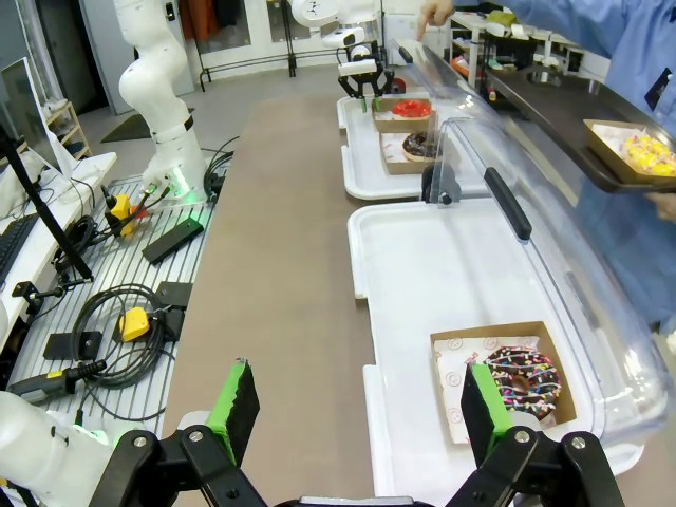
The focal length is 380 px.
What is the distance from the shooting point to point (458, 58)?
3.018m

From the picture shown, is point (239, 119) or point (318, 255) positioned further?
point (239, 119)

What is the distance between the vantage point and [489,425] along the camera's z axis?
0.099 metres

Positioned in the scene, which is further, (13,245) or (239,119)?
(239,119)

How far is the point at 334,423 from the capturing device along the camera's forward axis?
0.387 m

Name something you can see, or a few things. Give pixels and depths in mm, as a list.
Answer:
- sprinkled donut [525,378]: 361 mm

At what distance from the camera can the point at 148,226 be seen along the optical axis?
2.940 feet

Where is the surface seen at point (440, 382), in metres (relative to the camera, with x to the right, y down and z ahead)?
(0.108, 0.134, 0.402)

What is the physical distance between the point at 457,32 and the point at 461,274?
11.365 ft

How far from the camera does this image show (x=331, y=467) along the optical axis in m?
0.351

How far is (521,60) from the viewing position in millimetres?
2701

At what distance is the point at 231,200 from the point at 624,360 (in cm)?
65.2

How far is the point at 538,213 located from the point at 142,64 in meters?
0.834

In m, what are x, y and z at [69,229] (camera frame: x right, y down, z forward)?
(-0.750, -0.089, 0.858)

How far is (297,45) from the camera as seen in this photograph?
3.672 meters

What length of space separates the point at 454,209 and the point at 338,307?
0.838 ft

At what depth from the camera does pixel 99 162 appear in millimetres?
1058

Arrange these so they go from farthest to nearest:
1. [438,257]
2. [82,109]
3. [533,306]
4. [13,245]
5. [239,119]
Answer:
[82,109]
[239,119]
[13,245]
[438,257]
[533,306]
